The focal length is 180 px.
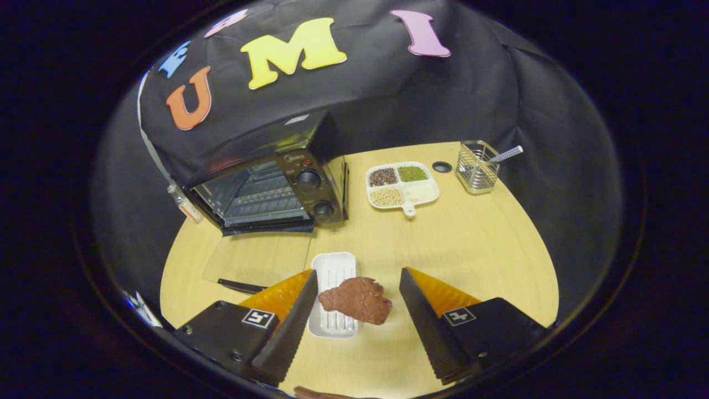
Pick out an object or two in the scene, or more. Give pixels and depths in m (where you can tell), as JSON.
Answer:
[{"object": "small black disc", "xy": [441, 167], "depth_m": 0.451}, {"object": "wooden table", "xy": [471, 249], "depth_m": 0.250}, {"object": "black toaster oven", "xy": [265, 177], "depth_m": 0.477}, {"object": "small white ridged tray", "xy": [332, 271], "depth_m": 0.255}, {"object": "wire holder", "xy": [477, 167]}, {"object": "dark handle", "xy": [240, 286], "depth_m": 0.240}]

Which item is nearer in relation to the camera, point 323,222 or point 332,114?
point 323,222

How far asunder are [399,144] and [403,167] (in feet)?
0.737

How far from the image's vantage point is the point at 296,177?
0.251 metres

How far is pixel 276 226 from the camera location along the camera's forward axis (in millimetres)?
347

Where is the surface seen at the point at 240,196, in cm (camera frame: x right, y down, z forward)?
(-32.8, -1.9, 41.2)

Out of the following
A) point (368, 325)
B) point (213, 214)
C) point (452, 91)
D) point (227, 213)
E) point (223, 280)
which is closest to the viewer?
point (368, 325)

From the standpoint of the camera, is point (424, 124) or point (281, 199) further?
point (424, 124)

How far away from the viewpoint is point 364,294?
0.578ft

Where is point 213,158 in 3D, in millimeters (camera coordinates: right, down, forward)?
(-376, -129, 327)

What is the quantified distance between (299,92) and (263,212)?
45.5 cm

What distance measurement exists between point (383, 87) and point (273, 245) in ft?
2.007

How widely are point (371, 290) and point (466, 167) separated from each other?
0.368 m

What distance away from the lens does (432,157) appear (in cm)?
49.7

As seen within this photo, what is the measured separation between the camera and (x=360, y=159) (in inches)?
22.53

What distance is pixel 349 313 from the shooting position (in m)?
0.169

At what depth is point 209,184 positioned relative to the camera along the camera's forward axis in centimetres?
31.3

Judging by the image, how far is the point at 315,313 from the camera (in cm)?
19.9
